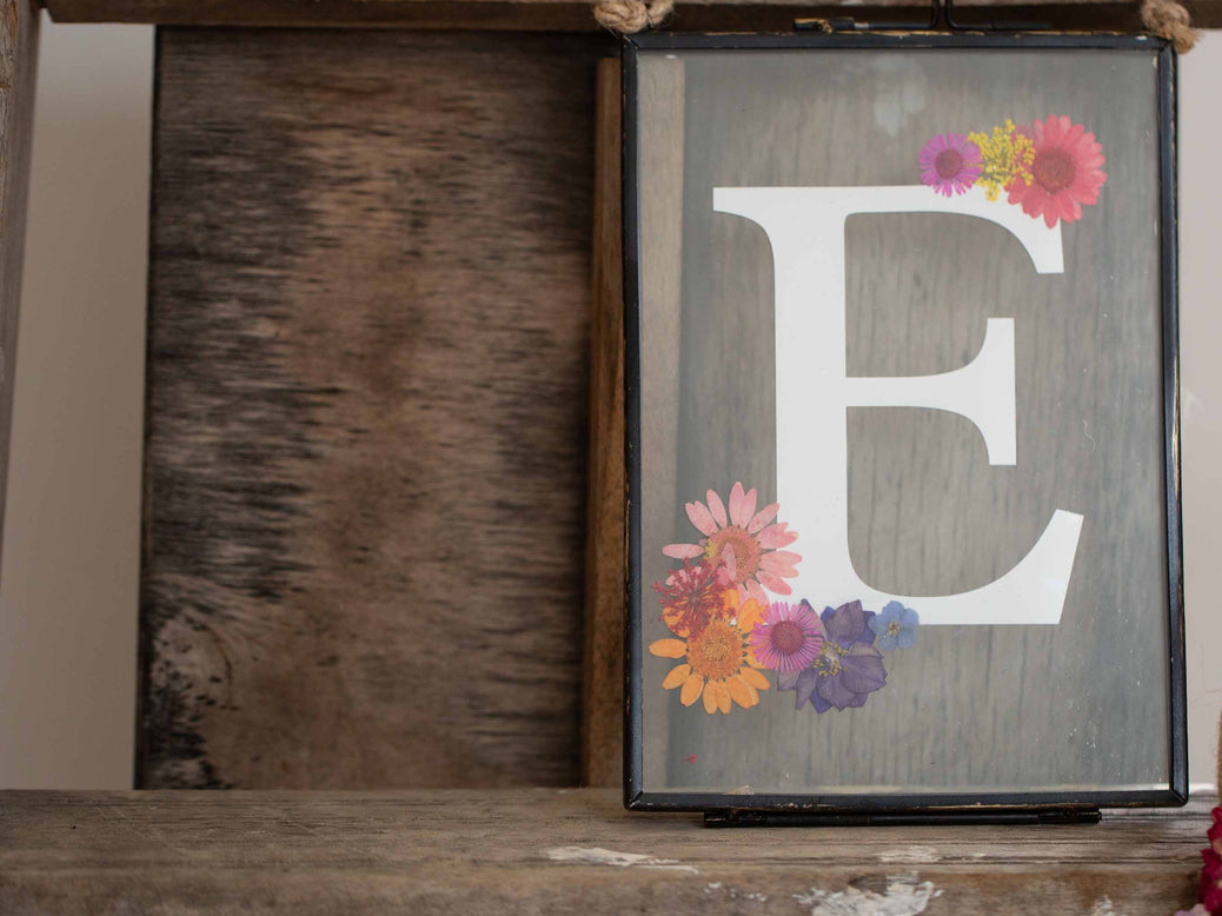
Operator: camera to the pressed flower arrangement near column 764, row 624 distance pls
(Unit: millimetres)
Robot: 510 millimetres.
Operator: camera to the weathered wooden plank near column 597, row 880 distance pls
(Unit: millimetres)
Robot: 470 millimetres.
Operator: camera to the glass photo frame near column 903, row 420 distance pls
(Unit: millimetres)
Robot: 517 millimetres.
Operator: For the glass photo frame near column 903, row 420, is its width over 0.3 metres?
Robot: No.
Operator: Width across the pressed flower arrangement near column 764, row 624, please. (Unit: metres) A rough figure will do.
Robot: 0.08 metres.
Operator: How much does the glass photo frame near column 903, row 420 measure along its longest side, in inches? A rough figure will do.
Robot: 10 inches.
